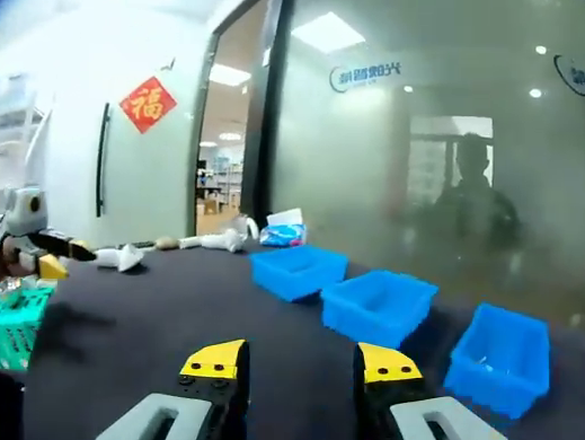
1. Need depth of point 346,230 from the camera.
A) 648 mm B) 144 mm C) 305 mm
A
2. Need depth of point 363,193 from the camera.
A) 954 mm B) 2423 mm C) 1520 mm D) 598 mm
D
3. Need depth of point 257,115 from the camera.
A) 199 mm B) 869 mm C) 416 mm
B
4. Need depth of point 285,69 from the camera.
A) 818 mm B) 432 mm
A
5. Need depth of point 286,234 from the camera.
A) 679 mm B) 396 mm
A
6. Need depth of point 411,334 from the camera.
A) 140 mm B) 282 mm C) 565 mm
B
